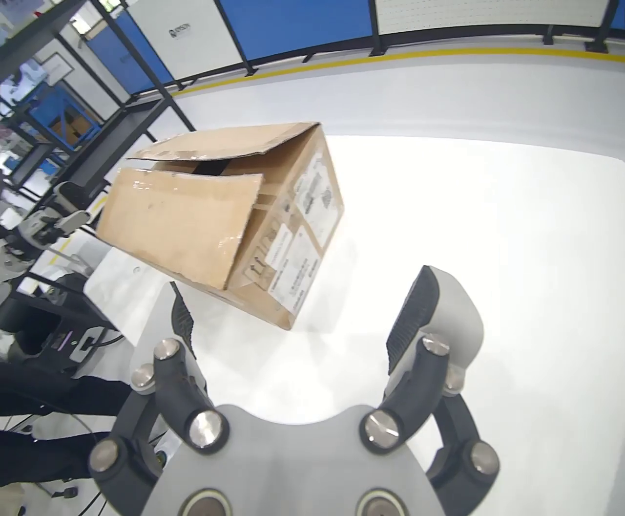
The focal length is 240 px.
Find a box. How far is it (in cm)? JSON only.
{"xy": [237, 212], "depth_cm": 23.6}
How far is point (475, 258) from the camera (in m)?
0.311
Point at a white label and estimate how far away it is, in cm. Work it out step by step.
Pixel: (296, 273)
Edges: (281, 304), (310, 240)
Apparent span = sqrt((310 - 281)^2 + (304 - 240)^2) = 70 px
Actual span ≈ 10.0 cm
Distance = focal length * actual span / apparent span = 240 * 10.0 / 70 = 34.3 cm
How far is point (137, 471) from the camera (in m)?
0.062
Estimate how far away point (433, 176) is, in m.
0.389
